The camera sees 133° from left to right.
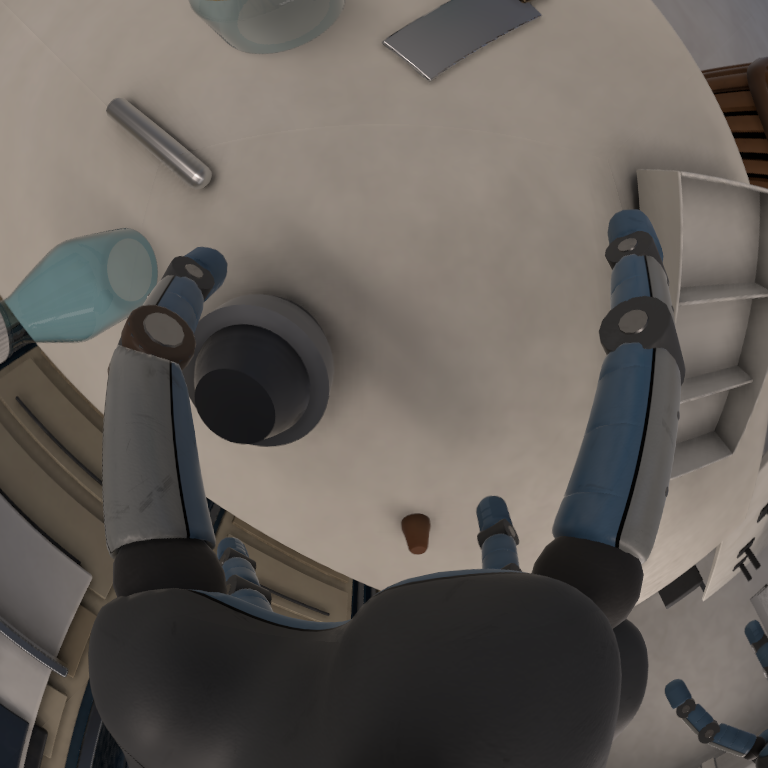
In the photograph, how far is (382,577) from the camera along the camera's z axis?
0.402m

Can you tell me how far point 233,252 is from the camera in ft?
0.669

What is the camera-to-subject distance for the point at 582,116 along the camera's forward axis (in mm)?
153

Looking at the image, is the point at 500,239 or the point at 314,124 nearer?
the point at 314,124

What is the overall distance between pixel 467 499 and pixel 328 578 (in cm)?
133.7

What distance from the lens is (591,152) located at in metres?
0.166

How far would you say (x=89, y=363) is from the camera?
24.0 cm

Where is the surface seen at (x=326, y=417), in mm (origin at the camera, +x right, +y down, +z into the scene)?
(-48, 28, 271)

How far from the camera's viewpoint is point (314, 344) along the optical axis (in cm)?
19.3

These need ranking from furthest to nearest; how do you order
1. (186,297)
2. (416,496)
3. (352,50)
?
(416,496) > (352,50) > (186,297)

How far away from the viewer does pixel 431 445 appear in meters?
0.287

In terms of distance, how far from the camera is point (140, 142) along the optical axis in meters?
0.143

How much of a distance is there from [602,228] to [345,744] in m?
0.289

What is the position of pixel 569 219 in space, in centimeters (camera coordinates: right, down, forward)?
(13.5, -11.9, 19.3)

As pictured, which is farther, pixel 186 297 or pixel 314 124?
pixel 314 124

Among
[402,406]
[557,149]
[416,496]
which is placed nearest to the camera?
[557,149]

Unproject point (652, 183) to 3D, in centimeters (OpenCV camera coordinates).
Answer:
(18.7, -13.9, 14.6)

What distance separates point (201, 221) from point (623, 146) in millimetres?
323

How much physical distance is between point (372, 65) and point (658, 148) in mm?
234

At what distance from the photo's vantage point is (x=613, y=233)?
0.312 feet

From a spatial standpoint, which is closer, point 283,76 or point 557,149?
point 283,76

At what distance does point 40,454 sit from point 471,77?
4.284ft

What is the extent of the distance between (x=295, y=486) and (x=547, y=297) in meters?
0.283
